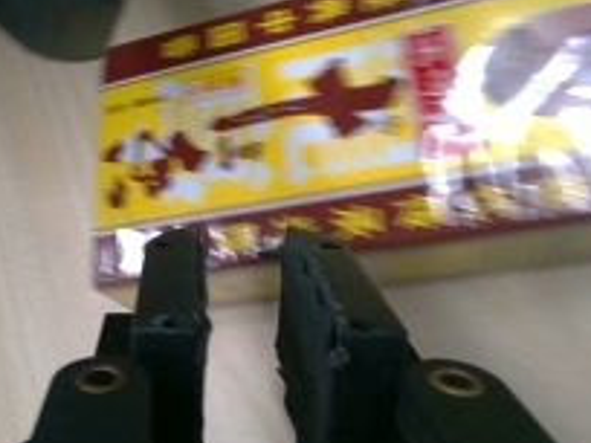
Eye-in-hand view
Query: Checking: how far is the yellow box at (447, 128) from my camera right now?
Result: 11.8 centimetres
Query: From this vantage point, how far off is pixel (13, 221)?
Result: 16.1 centimetres
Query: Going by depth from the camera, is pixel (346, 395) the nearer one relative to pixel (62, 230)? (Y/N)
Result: Y
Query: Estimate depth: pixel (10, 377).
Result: 14.4 centimetres
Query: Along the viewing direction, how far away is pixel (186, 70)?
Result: 13.5 centimetres
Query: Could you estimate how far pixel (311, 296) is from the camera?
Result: 8.2 centimetres
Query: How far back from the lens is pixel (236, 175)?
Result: 12.3 centimetres
